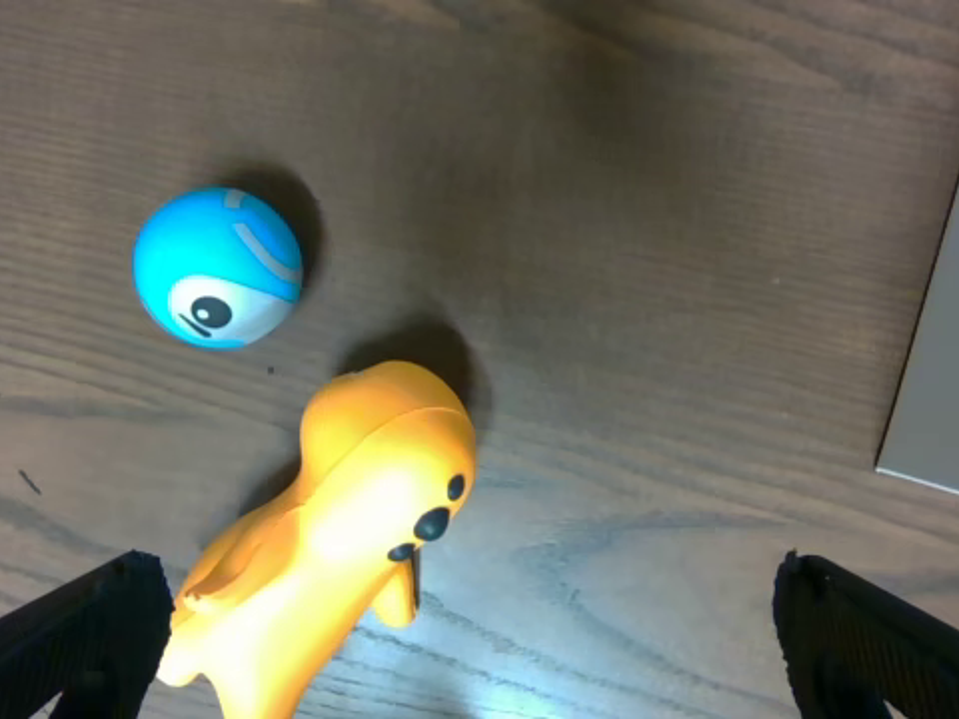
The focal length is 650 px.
Compute the distance between the fingertips and the blue ball toy at (216, 266). A rough figure will do. Spell it out. -> Sixteen centimetres
fingertips to the yellow duck-like toy at (310, 562), forward component along the gripper's axis only? A rough figure will do. Spell it out. -> Nine centimetres
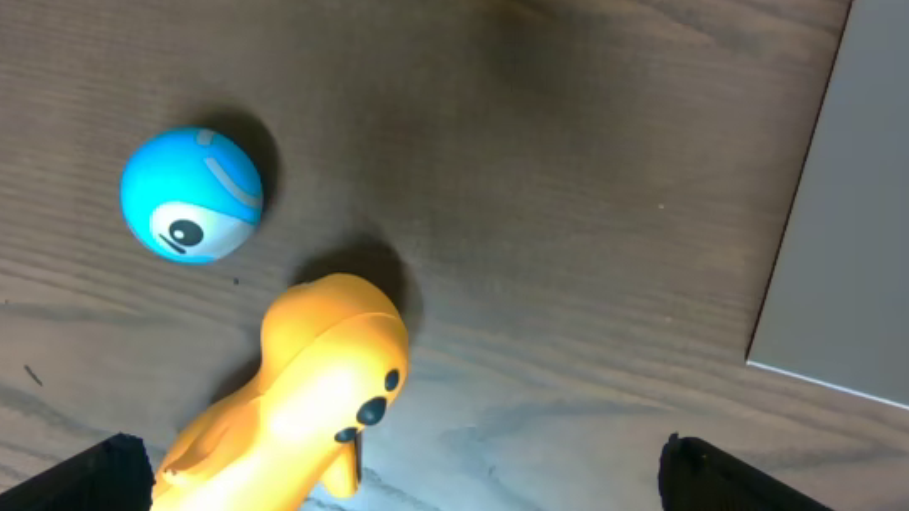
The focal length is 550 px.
Compute the distance between the fingertips and the blue ball toy at (190, 194). A rough figure will do. Spell it out. -> Sixteen centimetres
fingertips to the yellow duck-like toy at (269, 442), forward component along the gripper's axis only? A rough figure will do. Spell it out. -> Nine centimetres
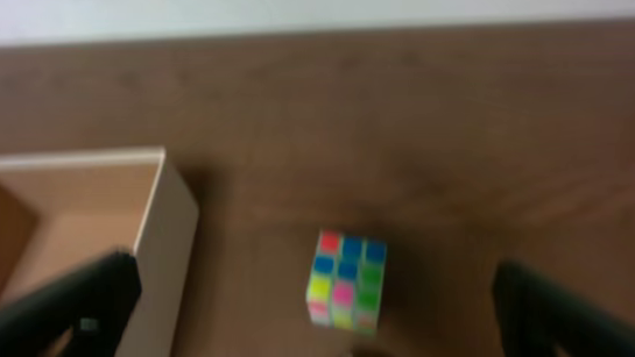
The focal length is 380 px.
Compute the distance between the fingertips and the colour cube. A rough figure will do. Spell it out. -> Twenty-one centimetres
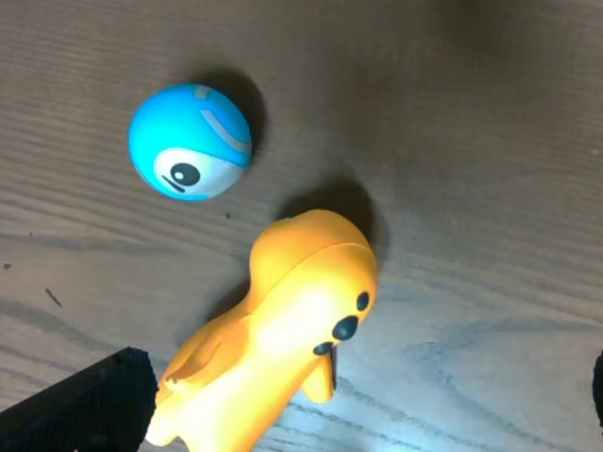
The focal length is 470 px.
Compute the distance between the fingertips and the blue ball toy at (189, 142). A rough figure will do. Spell it out. -> Sixteen centimetres
